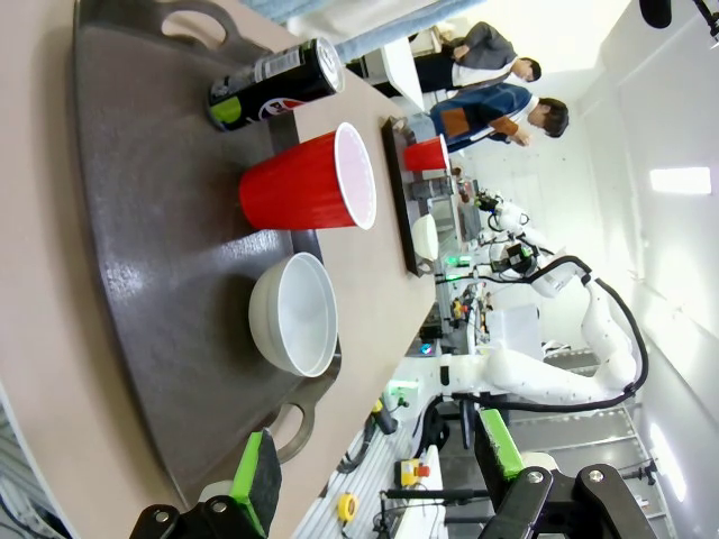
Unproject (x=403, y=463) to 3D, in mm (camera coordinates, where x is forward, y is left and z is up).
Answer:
(1183, -140, -588)

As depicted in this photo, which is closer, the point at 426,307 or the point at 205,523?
the point at 205,523

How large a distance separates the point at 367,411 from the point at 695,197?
2921 mm

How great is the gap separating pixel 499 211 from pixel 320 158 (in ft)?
7.885

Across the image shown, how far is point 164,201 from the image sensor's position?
0.894 feet

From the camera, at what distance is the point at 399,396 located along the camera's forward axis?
1139mm

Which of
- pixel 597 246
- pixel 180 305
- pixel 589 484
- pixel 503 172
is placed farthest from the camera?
pixel 503 172

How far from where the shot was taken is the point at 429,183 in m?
1.104

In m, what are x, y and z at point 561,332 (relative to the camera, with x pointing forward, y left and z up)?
(4.129, -2.244, -0.636)

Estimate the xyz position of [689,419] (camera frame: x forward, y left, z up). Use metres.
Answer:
(2.306, -2.600, -1.133)

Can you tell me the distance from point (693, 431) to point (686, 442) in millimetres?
150

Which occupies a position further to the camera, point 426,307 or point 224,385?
point 426,307

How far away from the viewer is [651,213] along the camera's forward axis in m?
2.942

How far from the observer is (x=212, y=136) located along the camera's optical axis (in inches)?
13.05

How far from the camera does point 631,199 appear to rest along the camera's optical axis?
3.309 metres

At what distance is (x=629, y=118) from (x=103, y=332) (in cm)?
411.2

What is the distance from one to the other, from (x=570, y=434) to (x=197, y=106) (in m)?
4.309

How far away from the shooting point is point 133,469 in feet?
0.695

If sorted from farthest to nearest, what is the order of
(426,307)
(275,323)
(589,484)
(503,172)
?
1. (503,172)
2. (426,307)
3. (275,323)
4. (589,484)

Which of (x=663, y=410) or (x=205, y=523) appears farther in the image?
(x=663, y=410)

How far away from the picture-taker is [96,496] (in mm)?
180

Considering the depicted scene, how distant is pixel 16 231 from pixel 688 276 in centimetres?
349.6

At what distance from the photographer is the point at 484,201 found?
8.894ft
